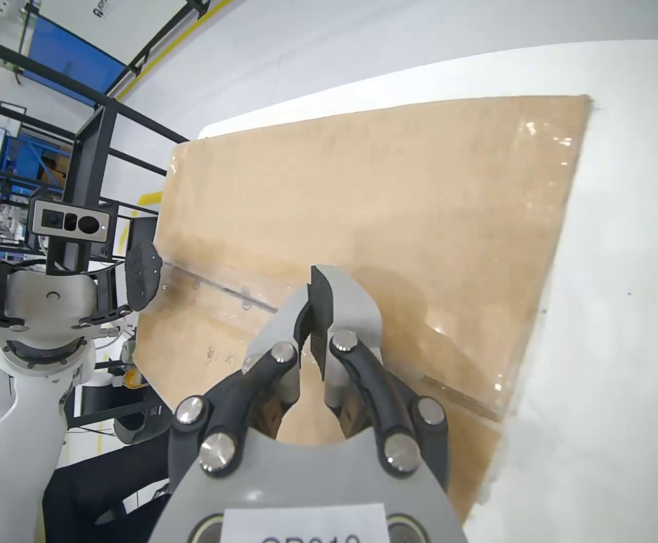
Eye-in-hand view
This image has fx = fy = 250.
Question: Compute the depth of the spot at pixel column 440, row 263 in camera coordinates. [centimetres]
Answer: 10.8 centimetres.

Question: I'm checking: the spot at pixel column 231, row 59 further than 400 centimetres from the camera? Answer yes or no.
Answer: No.

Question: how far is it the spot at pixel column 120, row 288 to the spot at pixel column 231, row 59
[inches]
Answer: Roughly 83.3 inches.

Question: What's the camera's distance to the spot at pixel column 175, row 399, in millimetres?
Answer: Roughly 199 millimetres.

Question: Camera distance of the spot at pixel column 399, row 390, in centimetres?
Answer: About 7.1 centimetres from the camera.

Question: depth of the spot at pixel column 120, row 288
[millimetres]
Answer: About 206 millimetres.

